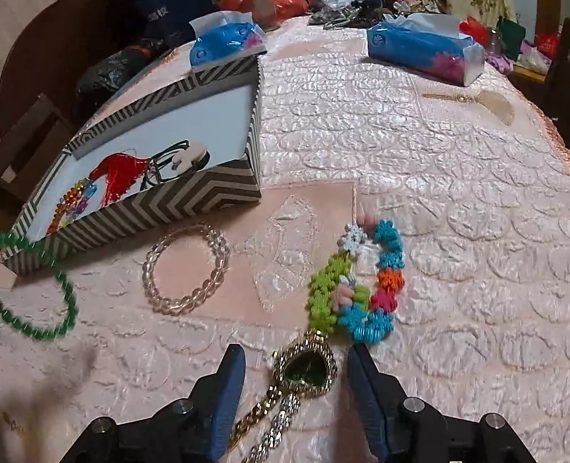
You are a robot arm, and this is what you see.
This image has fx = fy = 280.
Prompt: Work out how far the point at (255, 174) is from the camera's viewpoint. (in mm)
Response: 173 mm

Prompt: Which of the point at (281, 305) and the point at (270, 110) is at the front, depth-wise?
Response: the point at (281, 305)

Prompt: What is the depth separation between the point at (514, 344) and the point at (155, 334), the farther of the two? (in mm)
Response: 48 mm

